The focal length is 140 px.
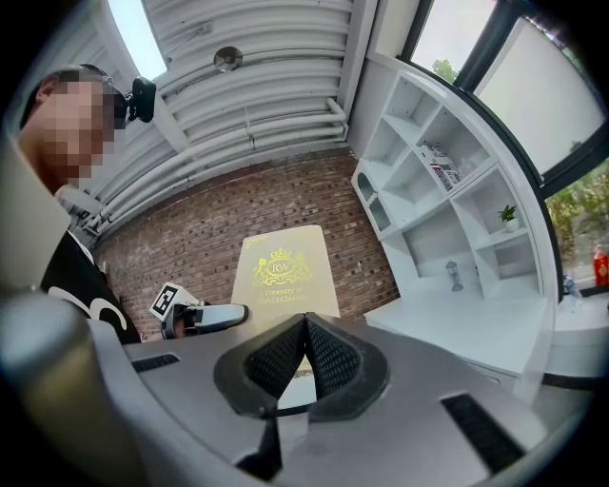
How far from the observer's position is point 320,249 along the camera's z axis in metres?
0.232

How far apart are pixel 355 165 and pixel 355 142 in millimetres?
336

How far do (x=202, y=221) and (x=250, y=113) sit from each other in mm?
1270

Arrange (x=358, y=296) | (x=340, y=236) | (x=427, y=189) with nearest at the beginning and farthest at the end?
(x=427, y=189) < (x=358, y=296) < (x=340, y=236)

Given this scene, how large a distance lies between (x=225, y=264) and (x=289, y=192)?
92.2 centimetres

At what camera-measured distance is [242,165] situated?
147.6 centimetres

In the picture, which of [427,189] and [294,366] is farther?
[427,189]

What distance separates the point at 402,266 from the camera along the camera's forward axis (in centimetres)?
107.3

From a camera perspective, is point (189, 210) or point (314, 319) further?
point (189, 210)

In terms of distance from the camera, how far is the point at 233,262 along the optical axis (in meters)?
1.199

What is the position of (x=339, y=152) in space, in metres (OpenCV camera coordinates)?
(0.426, -1.140, 1.595)

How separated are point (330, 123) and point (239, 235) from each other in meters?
1.593

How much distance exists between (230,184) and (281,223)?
775 millimetres

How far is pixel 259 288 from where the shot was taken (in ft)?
0.667

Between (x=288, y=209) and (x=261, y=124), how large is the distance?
876 mm

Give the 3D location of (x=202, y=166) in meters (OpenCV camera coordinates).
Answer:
(-1.100, -0.827, 1.240)

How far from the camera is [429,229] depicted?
904mm

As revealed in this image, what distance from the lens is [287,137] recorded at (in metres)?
1.268

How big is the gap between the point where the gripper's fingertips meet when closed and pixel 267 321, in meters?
0.095

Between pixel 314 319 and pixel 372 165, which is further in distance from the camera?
pixel 372 165

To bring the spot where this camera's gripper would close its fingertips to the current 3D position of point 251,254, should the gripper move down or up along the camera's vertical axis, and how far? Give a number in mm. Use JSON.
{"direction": "up", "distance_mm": 35}

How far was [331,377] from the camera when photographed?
0.068 metres

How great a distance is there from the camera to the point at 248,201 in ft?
4.480

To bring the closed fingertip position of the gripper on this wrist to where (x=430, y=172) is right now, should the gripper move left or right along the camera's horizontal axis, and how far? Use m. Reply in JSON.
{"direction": "right", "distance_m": 0.621}

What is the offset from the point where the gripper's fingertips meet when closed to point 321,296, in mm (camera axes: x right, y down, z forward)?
(29, 18, 81)

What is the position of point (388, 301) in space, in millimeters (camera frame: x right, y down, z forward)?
(745, 509, 1130)

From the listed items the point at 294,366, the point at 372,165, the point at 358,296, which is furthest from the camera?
the point at 358,296
